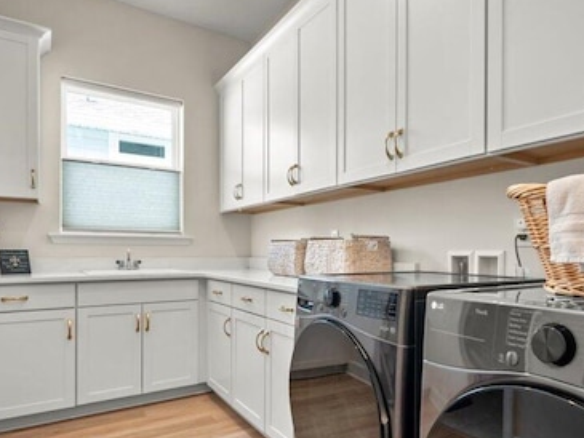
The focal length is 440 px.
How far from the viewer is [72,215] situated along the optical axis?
3.39 metres

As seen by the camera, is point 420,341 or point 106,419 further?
point 106,419

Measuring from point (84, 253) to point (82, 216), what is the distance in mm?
272

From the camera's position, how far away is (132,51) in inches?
142

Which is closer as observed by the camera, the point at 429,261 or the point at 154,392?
the point at 429,261

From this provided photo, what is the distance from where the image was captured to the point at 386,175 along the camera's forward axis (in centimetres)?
191

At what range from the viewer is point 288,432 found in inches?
76.2

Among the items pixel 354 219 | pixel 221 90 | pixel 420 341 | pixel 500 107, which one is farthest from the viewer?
pixel 221 90

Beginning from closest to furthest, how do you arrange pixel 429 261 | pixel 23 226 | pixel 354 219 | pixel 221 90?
pixel 429 261
pixel 354 219
pixel 23 226
pixel 221 90

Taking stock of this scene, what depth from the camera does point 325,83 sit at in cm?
233

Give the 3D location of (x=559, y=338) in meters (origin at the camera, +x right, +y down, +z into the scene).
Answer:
(0.43, 0.19, 0.65)

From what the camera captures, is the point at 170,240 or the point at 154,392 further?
the point at 170,240

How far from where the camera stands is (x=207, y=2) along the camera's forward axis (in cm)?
349

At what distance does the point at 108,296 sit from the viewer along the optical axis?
2821mm

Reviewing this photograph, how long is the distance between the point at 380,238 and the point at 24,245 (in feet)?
8.02

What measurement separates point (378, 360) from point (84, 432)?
2.13 meters

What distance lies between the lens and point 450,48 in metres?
1.60

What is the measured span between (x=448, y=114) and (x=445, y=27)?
1.04 feet

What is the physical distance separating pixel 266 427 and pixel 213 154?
2420 millimetres

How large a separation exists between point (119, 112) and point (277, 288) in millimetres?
2312

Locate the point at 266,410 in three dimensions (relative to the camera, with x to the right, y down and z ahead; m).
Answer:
(-0.12, 0.95, 2.13)

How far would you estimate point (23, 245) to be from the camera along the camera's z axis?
318 centimetres

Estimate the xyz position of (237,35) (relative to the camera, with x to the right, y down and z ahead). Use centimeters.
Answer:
(-44, -155, 396)
